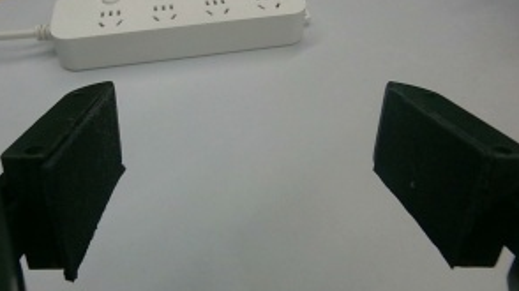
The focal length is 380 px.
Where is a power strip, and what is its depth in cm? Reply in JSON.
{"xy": [129, 25], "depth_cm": 29.7}
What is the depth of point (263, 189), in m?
0.234
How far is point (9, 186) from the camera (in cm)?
7.3
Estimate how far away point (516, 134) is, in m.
0.258
